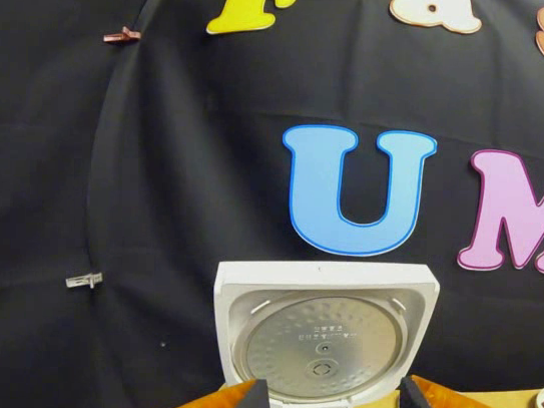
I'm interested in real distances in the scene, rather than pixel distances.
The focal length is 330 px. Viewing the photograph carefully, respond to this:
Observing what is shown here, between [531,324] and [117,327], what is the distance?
1086 mm

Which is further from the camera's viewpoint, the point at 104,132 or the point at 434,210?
the point at 104,132

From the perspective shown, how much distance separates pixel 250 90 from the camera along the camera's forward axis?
0.702 metres

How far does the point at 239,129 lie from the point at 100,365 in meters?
0.813

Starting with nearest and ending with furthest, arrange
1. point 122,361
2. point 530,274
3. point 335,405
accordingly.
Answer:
1. point 335,405
2. point 530,274
3. point 122,361

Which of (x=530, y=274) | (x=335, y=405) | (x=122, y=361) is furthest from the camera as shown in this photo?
(x=122, y=361)

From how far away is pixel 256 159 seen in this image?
70.4cm

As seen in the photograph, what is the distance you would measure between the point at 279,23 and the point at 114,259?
31.05 inches

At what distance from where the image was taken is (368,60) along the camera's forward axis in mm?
637

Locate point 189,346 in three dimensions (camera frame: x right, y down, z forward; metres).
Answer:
(-0.235, 0.416, 0.758)

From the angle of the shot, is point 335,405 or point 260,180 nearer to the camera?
point 335,405

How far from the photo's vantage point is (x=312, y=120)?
67.2cm

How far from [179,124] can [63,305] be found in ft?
1.919

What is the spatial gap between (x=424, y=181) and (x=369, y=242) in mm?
189

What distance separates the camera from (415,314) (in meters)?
0.308

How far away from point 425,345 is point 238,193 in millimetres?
590

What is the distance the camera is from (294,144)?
68.1 centimetres

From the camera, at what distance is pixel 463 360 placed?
1.925ft

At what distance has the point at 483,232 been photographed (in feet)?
1.910

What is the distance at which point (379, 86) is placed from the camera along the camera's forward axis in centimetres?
63.5

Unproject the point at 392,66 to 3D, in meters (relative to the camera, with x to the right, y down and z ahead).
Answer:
(0.251, -0.360, 0.625)

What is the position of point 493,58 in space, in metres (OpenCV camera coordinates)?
(0.495, -0.420, 0.556)

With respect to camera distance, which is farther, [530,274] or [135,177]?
[135,177]
